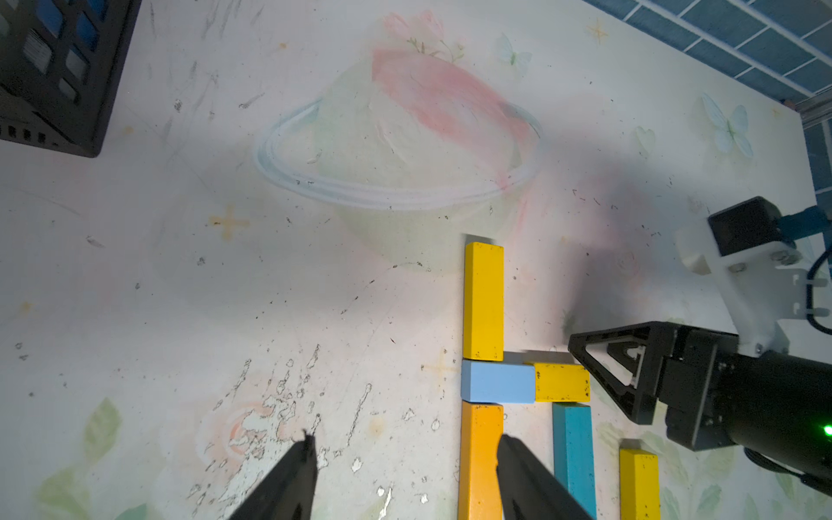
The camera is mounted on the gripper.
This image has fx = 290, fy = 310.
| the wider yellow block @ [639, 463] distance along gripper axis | 10.1 centimeters. |
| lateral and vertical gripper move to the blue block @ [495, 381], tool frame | Right: 6.9 centimeters; down: 8.5 centimeters. |
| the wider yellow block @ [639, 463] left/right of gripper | Right. |
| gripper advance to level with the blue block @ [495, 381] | 10.7 centimeters. |
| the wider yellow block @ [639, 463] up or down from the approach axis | Down. |
